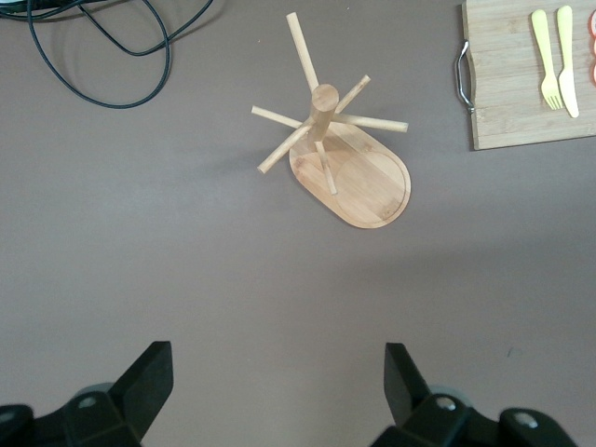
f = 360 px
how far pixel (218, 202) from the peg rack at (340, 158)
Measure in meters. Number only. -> 0.218
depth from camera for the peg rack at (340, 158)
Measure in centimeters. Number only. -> 59.8
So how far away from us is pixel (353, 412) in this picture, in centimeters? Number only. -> 64.4
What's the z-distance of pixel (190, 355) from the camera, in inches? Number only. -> 25.0
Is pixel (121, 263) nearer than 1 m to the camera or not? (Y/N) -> Y
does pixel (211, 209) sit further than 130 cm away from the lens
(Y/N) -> N
